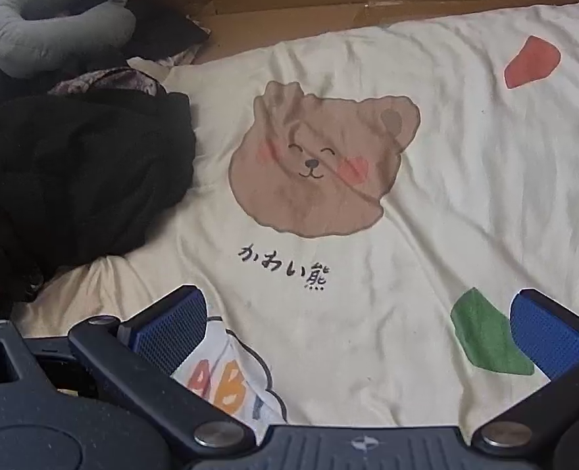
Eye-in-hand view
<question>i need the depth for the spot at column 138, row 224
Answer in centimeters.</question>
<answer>Approx. 53.2 cm</answer>
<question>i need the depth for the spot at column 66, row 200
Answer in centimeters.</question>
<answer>Approx. 53.8 cm</answer>
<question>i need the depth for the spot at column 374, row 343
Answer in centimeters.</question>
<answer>Approx. 37.1 cm</answer>
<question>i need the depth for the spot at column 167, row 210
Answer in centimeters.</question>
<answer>Approx. 55.0 cm</answer>
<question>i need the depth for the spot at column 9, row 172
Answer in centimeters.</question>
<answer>Approx. 54.9 cm</answer>
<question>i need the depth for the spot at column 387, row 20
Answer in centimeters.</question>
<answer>Approx. 58.4 cm</answer>
